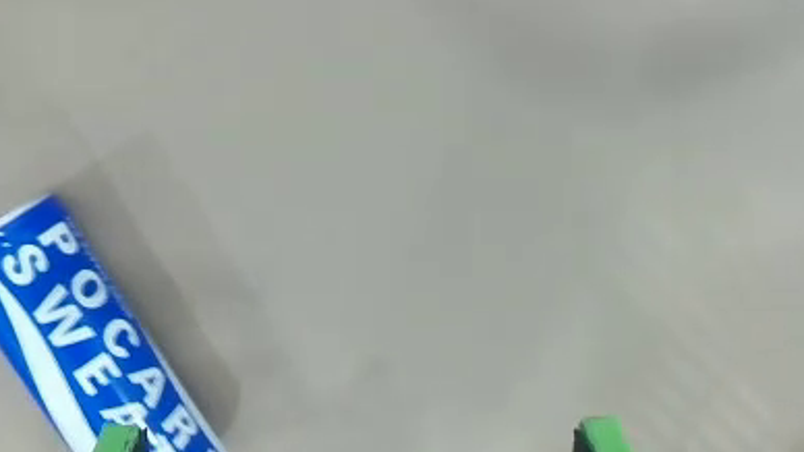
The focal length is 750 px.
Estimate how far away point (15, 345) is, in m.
0.257
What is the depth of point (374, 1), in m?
0.255
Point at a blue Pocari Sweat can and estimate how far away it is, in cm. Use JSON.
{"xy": [27, 272], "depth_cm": 25.5}
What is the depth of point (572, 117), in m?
0.259
